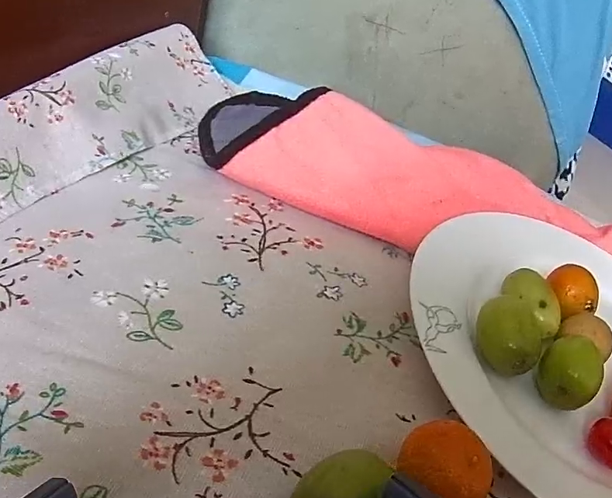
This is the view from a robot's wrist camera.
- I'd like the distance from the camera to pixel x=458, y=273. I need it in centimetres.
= 27
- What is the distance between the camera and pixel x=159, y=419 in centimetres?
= 18
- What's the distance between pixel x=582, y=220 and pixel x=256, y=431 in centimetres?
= 28
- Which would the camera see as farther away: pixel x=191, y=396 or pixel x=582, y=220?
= pixel x=582, y=220
